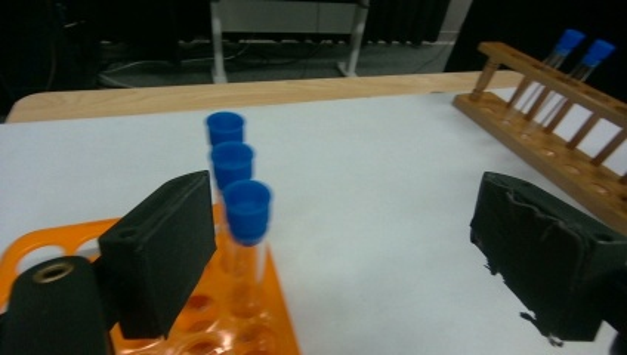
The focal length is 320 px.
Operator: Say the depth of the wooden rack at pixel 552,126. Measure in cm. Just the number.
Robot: 37.9
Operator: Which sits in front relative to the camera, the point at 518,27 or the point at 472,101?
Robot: point at 472,101
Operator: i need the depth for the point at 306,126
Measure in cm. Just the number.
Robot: 35.5
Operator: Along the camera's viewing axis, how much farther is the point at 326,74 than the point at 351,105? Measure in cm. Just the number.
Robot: 150.6
